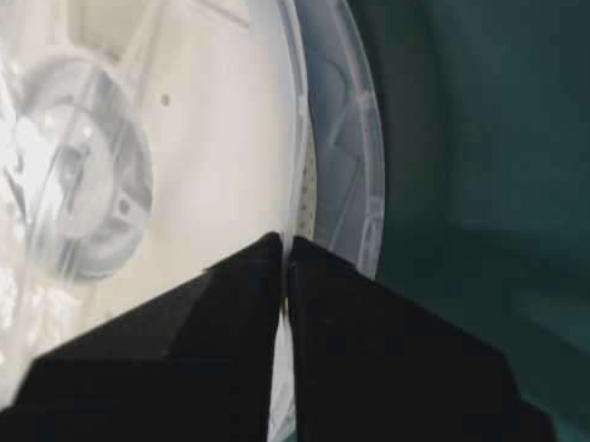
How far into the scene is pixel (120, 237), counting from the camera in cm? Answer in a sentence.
That's 20.0 cm.

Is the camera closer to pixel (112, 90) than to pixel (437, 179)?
no

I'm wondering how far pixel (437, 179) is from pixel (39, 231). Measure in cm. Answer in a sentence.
It's about 11.4 cm.

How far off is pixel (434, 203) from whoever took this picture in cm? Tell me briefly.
About 15.8 cm from the camera.

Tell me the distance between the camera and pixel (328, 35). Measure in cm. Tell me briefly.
16.4 cm, roughly.

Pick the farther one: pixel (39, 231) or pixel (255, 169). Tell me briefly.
Pixel (39, 231), I'd say.

